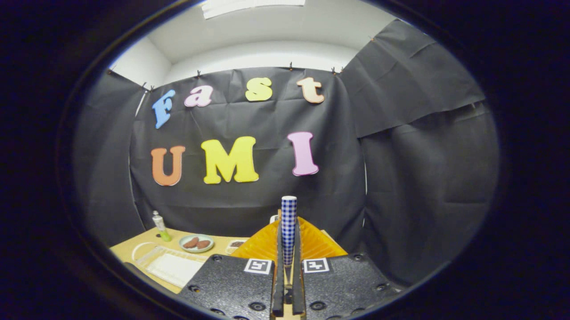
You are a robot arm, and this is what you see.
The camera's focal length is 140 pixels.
**For this image, determine the depth of the small saucer seen at (x=196, y=243).**
50.3 cm from the camera.

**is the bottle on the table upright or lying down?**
standing upright

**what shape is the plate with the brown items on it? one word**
Round

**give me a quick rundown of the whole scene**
A fisheye view looks over a black gripper holding a blue and white checkered cylinder, with black curtains behind it. Colorful letters on the curtain spell "Fast UMI". To the left is a light wooden table with a bottle, a plate with brown items on it and a pale flat item.

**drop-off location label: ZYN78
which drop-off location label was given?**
The drop-off location label is ZYN78.

**Please tell me the depth of the surface at (x=266, y=73) as seen from the camera.**
It's about 91.7 cm away.

